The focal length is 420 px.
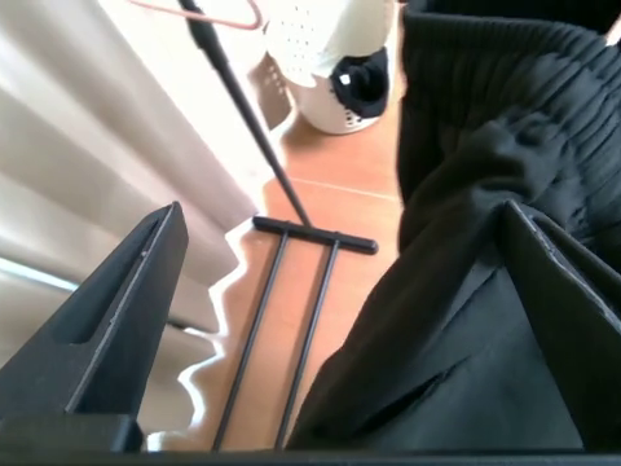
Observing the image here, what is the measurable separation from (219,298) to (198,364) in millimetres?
197

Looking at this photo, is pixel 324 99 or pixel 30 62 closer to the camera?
pixel 30 62

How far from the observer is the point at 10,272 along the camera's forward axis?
0.601 m

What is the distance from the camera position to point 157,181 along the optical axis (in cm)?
93.2

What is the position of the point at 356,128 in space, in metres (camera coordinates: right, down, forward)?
(0.151, -0.345, 1.393)

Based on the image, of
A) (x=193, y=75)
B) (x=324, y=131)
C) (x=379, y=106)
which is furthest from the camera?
(x=324, y=131)

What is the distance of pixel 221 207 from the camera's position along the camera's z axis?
3.943ft

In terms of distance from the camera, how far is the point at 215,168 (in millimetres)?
1052

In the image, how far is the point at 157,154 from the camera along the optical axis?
0.905 metres

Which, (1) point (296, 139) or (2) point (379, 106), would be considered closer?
(2) point (379, 106)

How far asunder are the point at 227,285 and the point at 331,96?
25.09 inches

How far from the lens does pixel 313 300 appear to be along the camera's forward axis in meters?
1.224

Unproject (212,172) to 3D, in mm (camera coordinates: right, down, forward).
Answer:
(-245, -150, 1054)

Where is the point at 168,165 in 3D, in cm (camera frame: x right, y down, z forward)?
(-31.9, -15.3, 94.9)

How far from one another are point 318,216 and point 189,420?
68.7 cm

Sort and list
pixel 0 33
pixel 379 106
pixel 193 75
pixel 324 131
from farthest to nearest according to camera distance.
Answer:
pixel 324 131, pixel 379 106, pixel 193 75, pixel 0 33

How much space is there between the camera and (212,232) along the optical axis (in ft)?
3.886

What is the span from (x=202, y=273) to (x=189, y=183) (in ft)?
0.896

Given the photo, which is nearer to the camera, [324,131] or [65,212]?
[65,212]

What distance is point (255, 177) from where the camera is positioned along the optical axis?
1.388 m

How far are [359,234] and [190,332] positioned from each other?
0.550 metres

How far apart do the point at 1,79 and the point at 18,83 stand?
2.9 centimetres

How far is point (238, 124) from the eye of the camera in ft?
3.821
